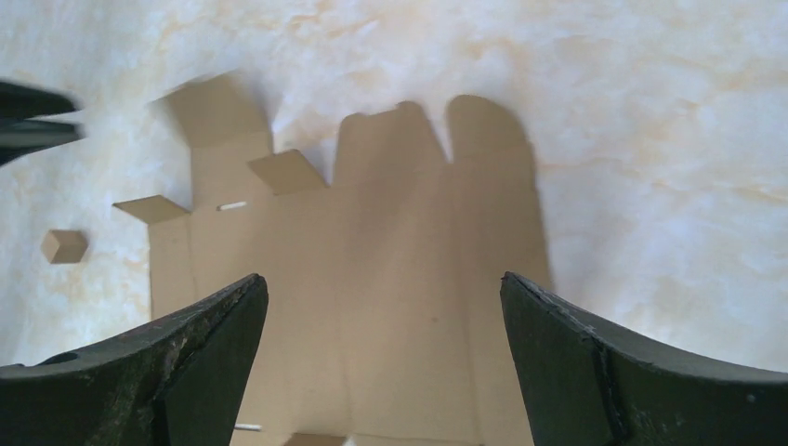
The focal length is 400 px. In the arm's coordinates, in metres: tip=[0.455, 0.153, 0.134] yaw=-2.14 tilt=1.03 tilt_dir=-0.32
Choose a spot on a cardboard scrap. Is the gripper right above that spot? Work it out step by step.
Cardboard scrap: pixel (381, 251)
Spot straight below the gripper: (455, 277)
Offset right in the picture ~ -0.050 m
Offset up in the picture ~ 0.018 m
Picture right, in the arm's axes = (cos(yaw), sin(yaw)) = (cos(-2.14), sin(-2.14)) = (-0.539, -0.842)
Picture up, in the arm's axes = (-sin(yaw), cos(yaw)) = (0.842, -0.539)
Move = offset right * picture right + offset up * picture up = -0.050 * (-0.539, -0.842) + 0.018 * (0.842, -0.539) = (0.042, 0.032) m
Target = tip + move = (0.455, 0.153) + (0.042, 0.032) = (0.497, 0.185) m
Distance to move = sqrt(0.042**2 + 0.032**2) = 0.053 m
Lined up (within 0.02 m)? 0.053 >= 0.02, so no
